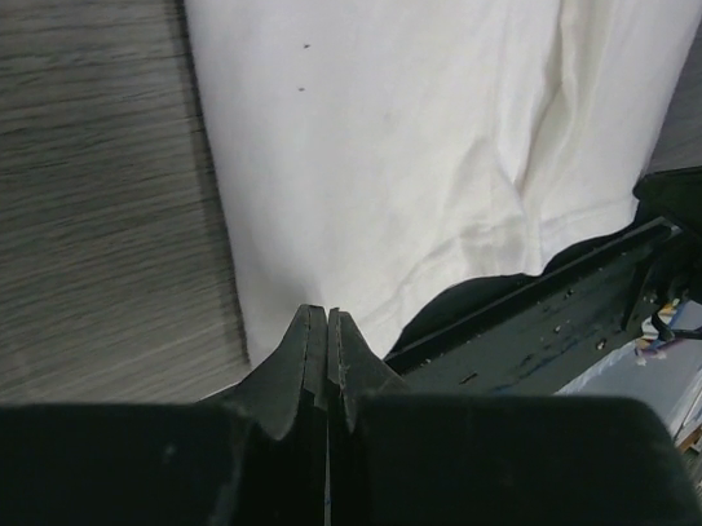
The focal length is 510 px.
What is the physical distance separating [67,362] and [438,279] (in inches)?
5.41

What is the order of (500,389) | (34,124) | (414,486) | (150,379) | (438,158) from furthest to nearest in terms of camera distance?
1. (500,389)
2. (438,158)
3. (150,379)
4. (34,124)
5. (414,486)

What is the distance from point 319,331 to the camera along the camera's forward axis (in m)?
0.119

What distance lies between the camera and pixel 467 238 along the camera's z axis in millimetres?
211

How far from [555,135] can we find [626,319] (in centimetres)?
25.5

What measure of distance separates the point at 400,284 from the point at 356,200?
0.044 meters

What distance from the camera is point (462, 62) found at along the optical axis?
170 millimetres

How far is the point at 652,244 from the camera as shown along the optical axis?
0.378 meters

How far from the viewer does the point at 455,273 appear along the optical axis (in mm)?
215

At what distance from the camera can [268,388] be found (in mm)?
84

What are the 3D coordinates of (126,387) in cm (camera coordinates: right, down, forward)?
(-6.9, 3.8, 15.4)

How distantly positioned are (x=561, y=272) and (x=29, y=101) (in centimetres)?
30.5

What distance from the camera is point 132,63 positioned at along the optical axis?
11.4cm

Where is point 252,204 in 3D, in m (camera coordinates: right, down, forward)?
(-0.029, -0.017, 0.147)

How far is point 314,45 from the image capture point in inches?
5.33

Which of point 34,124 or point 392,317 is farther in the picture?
point 392,317

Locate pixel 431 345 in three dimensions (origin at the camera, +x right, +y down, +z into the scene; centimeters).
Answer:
(4.2, 4.3, 26.7)

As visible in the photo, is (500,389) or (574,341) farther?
(574,341)

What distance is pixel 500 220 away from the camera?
0.702 feet

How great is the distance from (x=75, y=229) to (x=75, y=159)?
0.018 meters

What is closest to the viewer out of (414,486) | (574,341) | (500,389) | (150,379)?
(414,486)

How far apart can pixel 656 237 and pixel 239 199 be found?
1.140 feet
